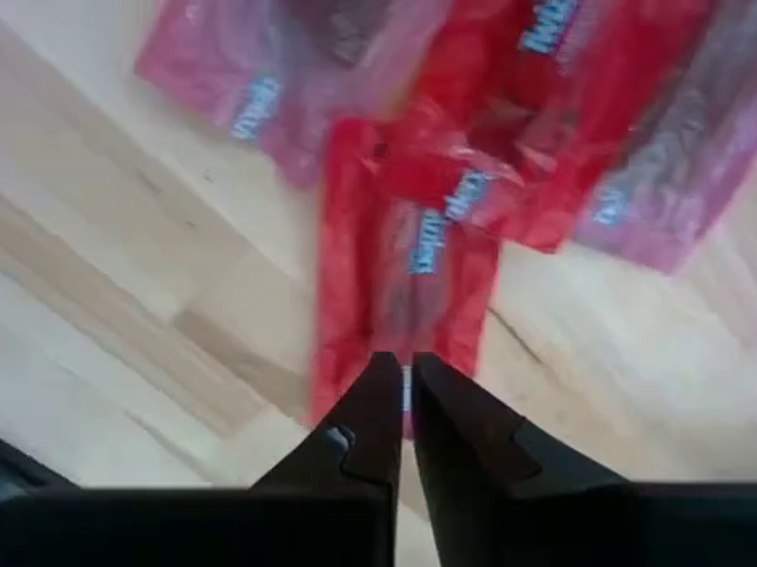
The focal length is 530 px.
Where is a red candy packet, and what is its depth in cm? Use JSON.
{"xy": [406, 261], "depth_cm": 15.4}
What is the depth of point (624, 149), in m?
0.135
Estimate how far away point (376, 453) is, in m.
0.065
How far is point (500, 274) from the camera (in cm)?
16.5
